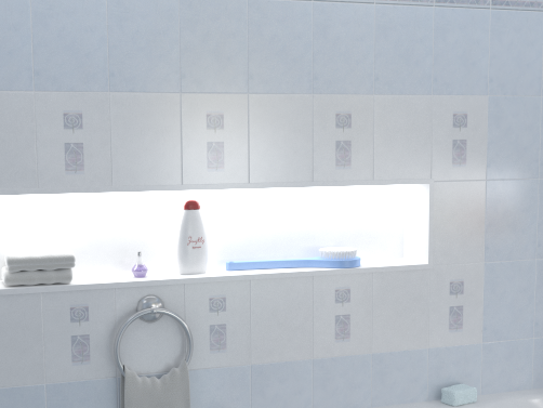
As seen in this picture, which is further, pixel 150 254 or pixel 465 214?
pixel 465 214

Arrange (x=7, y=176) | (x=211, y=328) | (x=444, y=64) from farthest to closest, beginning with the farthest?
(x=444, y=64) → (x=211, y=328) → (x=7, y=176)

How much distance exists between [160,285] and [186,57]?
81cm

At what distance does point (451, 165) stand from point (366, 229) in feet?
1.40

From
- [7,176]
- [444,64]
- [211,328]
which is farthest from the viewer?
[444,64]

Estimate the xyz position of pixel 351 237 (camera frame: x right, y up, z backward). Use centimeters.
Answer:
(32, -14, -389)

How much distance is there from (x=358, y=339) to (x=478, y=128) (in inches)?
38.0

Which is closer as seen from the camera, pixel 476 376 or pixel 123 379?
pixel 123 379

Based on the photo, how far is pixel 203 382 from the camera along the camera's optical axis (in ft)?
11.5

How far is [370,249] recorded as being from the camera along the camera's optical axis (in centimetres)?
393

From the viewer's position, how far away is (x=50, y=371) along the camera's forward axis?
3288 millimetres

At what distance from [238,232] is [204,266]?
0.22 metres

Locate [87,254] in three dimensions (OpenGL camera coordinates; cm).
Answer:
(-68, -19, -350)

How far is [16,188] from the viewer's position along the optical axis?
3.21m

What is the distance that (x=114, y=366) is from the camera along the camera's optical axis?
3.37 m

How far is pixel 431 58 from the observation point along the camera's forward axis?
3.75 metres

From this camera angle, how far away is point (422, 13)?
3.73 meters

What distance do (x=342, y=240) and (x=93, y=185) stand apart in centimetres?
109

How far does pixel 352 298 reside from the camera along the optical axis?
369 cm

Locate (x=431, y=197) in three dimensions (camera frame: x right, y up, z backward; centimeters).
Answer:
(63, 2, -379)

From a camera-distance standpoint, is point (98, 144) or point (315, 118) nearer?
point (98, 144)

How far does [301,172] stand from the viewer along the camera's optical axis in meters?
3.59

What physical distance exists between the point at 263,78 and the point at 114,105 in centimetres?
56
